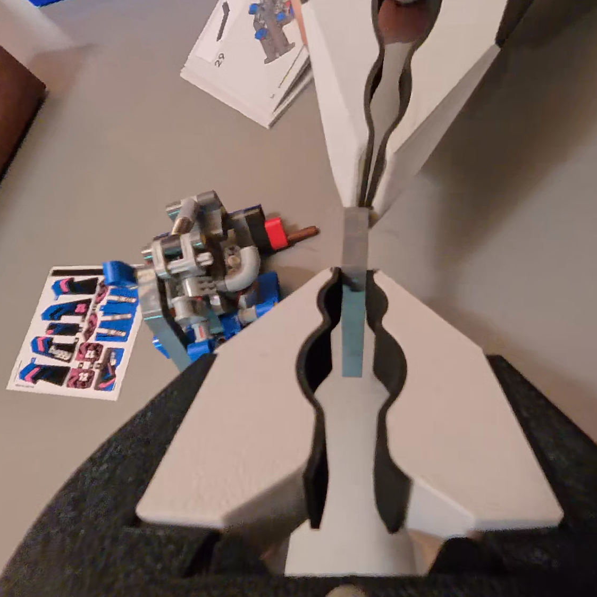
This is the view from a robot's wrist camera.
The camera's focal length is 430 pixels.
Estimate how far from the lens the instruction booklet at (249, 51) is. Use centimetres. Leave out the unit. 28.9
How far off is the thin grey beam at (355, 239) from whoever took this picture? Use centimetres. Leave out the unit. 13.3
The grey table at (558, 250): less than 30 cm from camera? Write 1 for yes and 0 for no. 1
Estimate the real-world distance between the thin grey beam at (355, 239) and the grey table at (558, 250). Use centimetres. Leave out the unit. 9.8
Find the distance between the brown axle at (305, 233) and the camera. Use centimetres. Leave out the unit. 22.1
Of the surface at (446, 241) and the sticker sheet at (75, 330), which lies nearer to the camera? surface at (446, 241)
